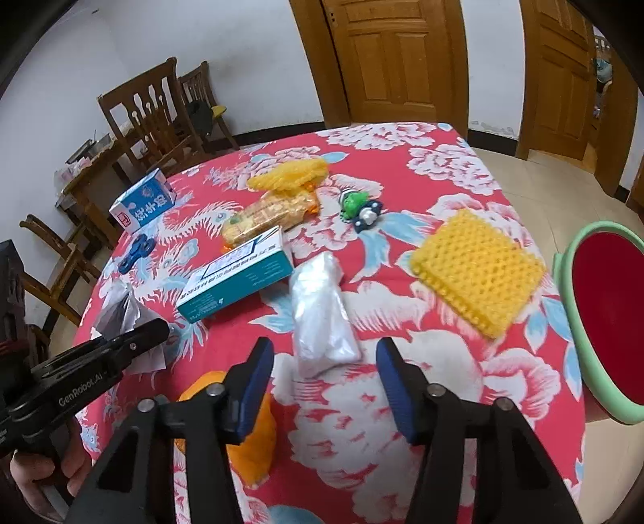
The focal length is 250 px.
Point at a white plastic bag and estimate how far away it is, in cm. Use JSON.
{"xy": [325, 342], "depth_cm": 12.6}
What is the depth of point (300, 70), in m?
1.21
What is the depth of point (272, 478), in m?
0.11
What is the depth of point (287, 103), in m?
1.47
